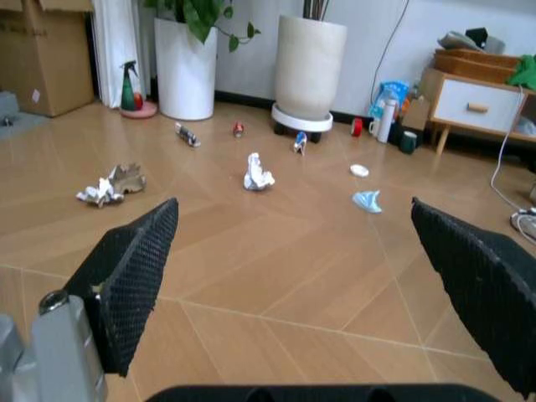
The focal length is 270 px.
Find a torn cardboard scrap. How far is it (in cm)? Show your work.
Pixel: (126, 179)
Endpoints: (86, 201), (139, 172)
Size in pixels = sqrt((139 - 86)**2 + (201 - 172)**2) = 60 px
True size ~ 20.3 cm
Distance = focal length * true size / size in pixels = 270 * 20.3 / 60 = 91.3 cm
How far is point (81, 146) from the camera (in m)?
1.203
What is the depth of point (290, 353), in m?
0.601
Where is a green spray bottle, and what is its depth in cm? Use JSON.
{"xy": [127, 95], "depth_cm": 155.1}
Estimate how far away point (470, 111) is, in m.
1.702
